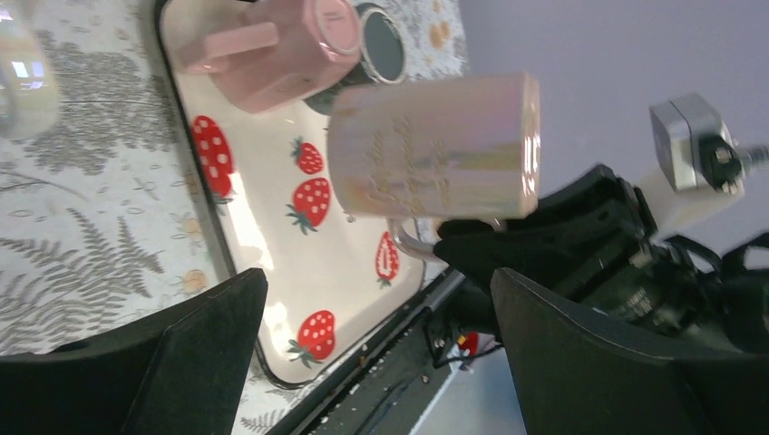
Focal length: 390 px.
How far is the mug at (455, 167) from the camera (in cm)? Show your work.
Physical size ≈ 11.8 cm
Edges: (330, 178), (539, 160)
Apparent size = √((539 - 330)² + (178 - 160)²) = 210 px
Depth = focal length · physical size / apparent size = 390 · 11.8 / 210 = 21.9 cm
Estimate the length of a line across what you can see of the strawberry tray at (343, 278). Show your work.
Physical size ≈ 33.3 cm
Edges: (162, 43), (359, 339)
Apparent size = √((359 - 162)² + (339 - 43)²) = 356 px
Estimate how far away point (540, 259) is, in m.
0.249
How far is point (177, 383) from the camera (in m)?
0.084
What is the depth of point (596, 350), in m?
0.078
